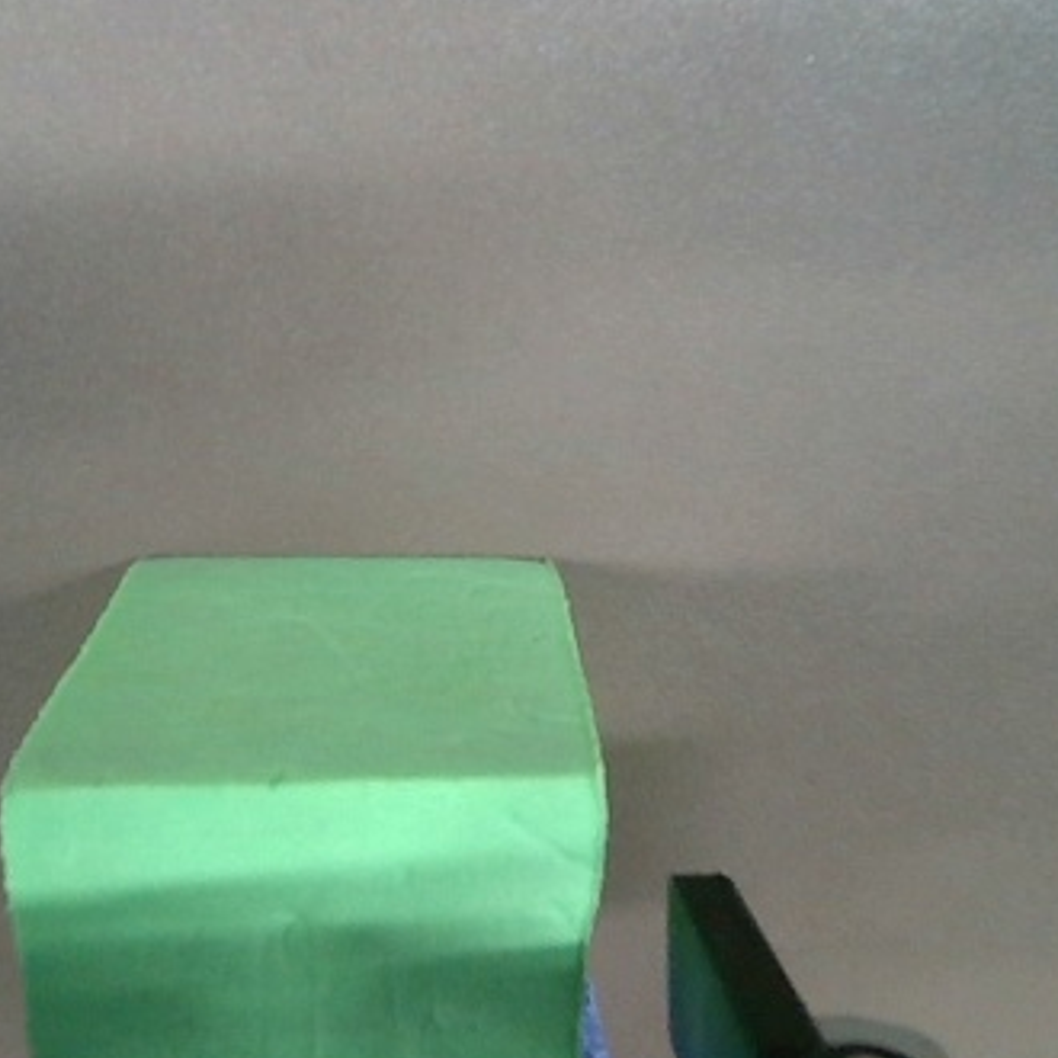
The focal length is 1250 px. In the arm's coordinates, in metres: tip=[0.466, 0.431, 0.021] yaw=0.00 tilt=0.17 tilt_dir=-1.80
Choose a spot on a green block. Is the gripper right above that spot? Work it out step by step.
Green block: at (302, 806)
Going straight down, the gripper lands at: (310, 895)
Offset right in the picture ≈ 0.004 m
Offset up in the picture ≈ 0.040 m
Picture right, in the arm's axes = (cos(yaw), sin(yaw)) = (cos(0.00), sin(0.00)) = (1.000, 0.000)
Picture up, in the arm's axes = (-sin(yaw), cos(yaw)) = (0.000, 1.000)
Move = offset right × picture right + offset up × picture up = 0.004 × (1.000, 0.000) + 0.040 × (0.000, 1.000) = (0.004, 0.040) m
New position = tip + move = (0.466, 0.431) + (0.004, 0.040) = (0.470, 0.471) m
Distance to move = √(0.004² + 0.040²) = 0.040 m
Lined up (within 0.02 m)? 0.040 ≥ 0.02, so no
